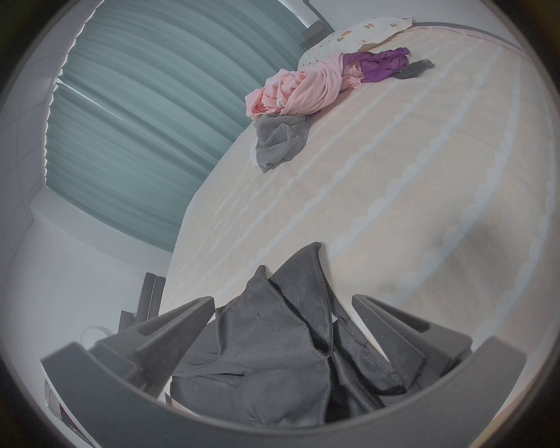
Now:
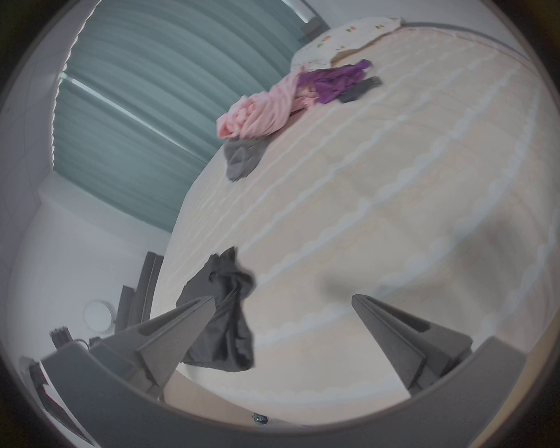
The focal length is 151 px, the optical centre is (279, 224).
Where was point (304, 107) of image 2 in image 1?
[350, 86]
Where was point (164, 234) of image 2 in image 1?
[165, 254]
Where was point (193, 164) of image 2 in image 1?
[194, 174]
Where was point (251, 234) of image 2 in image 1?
[348, 220]
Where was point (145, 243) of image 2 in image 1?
[144, 264]
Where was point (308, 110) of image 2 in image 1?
[356, 89]
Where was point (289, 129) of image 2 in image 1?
[340, 105]
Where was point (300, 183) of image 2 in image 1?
[407, 146]
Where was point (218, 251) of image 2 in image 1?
[273, 259]
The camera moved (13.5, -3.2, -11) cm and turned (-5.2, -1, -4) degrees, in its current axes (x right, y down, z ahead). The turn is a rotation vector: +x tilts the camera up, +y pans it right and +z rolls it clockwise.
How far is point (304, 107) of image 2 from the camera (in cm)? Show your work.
Same point in image 1: (350, 86)
Lens distortion: too large to triangulate
Depth by eye ≈ 35.2 cm
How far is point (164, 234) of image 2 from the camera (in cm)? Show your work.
Same point in image 1: (165, 254)
Lens distortion: too large to triangulate
Depth by eye ≈ 226.5 cm
